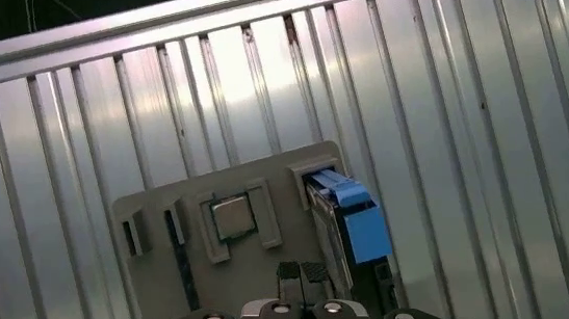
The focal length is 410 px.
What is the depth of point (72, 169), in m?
0.372
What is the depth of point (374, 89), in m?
0.385
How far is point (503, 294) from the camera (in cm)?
38.2
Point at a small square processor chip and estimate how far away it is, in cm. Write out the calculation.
Pixel: (231, 218)
Opposite edges: (228, 199), (238, 237)
Span in the image = √((238 - 228)² + (237 - 199)²) = 39 px
Actual span ≈ 3.4 cm
Depth = focal length × actual span / span in the image = 410 × 3.4 / 39 = 35.7 cm
